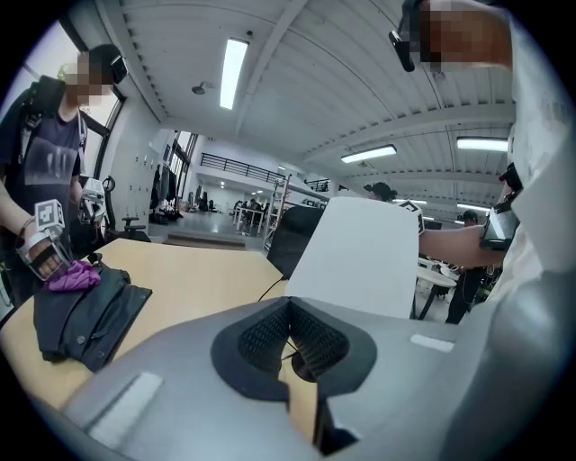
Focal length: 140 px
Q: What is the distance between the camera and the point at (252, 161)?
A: approximately 172.7 inches
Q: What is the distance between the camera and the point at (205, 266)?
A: approximately 24.2 inches
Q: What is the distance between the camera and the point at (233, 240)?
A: approximately 123.7 inches
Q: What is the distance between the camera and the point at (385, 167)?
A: approximately 116.2 inches
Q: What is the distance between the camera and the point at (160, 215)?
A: approximately 102.9 inches
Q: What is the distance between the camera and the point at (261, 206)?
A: approximately 177.5 inches
